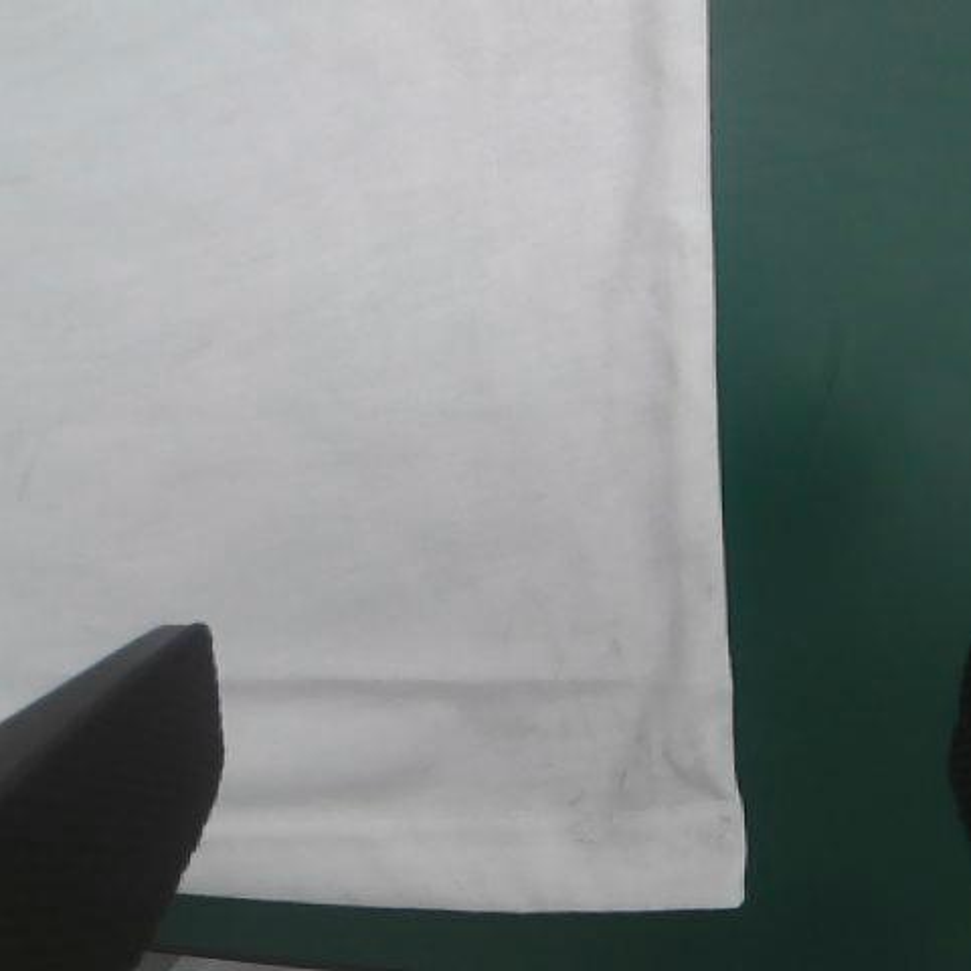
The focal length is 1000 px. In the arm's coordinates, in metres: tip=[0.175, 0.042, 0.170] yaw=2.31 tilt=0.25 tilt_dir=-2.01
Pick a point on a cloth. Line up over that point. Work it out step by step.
Cloth: pixel (326, 342)
Spot straight below the gripper: (628, 525)
Offset right in the image ≈ -0.067 m
Offset up in the image ≈ 0.039 m
Image right, in the arm's axes = (cos(yaw), sin(yaw)) = (cos(2.31), sin(2.31)) = (-0.674, 0.739)
Image up, in the arm's axes = (-sin(yaw), cos(yaw)) = (-0.739, -0.674)
Move = offset right × image right + offset up × image up = -0.067 × (-0.674, 0.739) + 0.039 × (-0.739, -0.674) = (0.016, -0.076) m
Goal = tip + move = (0.175, 0.042) + (0.016, -0.076) = (0.191, -0.034) m
Length of the move = √(0.016² + (-0.076)²) = 0.078 m
Lined up to begin with (within 0.02 m)? 0.078 ≥ 0.02, so no
